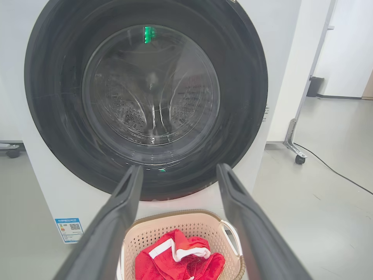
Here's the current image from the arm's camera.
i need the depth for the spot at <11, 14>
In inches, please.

9.2 in.

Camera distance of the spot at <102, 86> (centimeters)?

33.4 cm.

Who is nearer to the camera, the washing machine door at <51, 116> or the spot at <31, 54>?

The spot at <31, 54>.

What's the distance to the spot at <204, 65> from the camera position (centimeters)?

35.0 cm.

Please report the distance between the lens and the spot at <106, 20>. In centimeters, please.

26.9 cm.

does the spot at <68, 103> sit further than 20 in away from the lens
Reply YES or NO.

NO.

